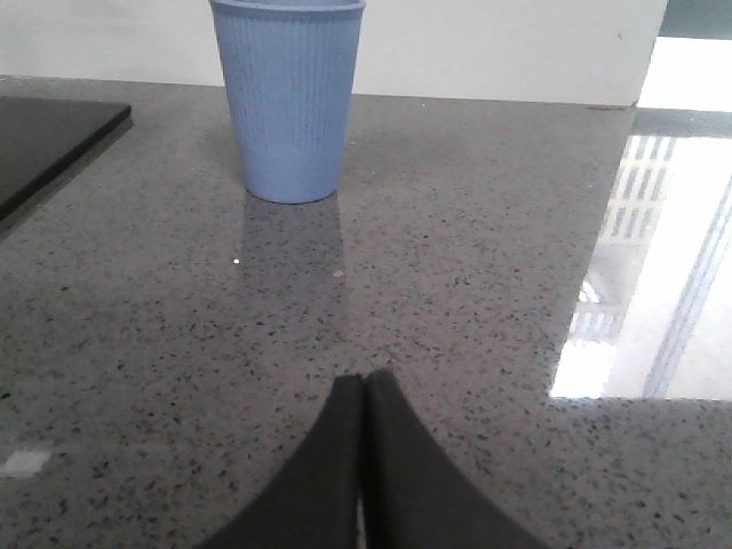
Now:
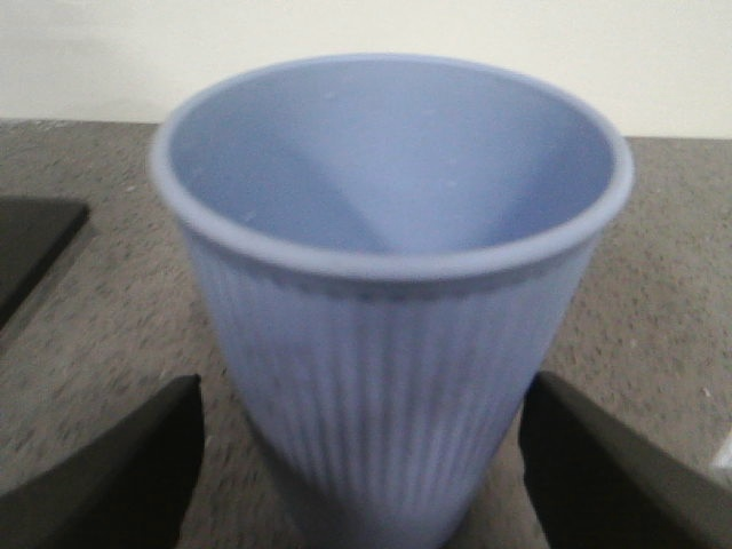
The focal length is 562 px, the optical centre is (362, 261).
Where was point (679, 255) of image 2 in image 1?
[470, 134]
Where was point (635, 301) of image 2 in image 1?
[437, 146]
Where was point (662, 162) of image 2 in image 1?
[479, 103]
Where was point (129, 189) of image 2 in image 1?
[152, 106]
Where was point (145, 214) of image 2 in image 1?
[164, 115]
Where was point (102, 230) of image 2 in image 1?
[138, 122]
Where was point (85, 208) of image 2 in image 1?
[129, 107]
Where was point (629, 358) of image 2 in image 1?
[425, 161]
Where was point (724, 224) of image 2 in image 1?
[502, 125]
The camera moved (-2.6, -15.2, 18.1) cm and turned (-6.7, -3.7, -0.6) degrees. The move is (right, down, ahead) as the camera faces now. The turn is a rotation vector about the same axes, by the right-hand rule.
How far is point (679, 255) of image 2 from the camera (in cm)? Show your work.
Match in image 1: (470, 134)
Lens distortion: small
With the camera's turn undone = (470, 134) rotated by (6.7, 3.7, 0.6) degrees = (514, 62)
Parallax in y = 62 - 255 = -193 px
Pixels from centre = 62 - 261 = -199 px
Depth = (focal length * move down - pixels from centre * move ahead) / parallax = (562 * (-15.2) - (-199) * 18.1) / (-193) = (-8542.4 - (-3601.9)) / (-193) = -4940.5 / (-193) = 25.6 cm
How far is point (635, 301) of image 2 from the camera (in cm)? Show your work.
Match in image 1: (437, 146)
Lens distortion: small
With the camera's turn undone = (437, 146) rotated by (6.7, 3.7, 0.6) degrees = (479, 75)
Parallax in y = 75 - 301 = -226 px
Pixels from centre = 75 - 261 = -186 px
Depth = (focal length * move down - pixels from centre * move ahead) / parallax = (562 * (-15.2) - (-186) * 18.1) / (-226) = (-8542.4 - (-3366.6)) / (-226) = -5175.8 / (-226) = 22.9 cm
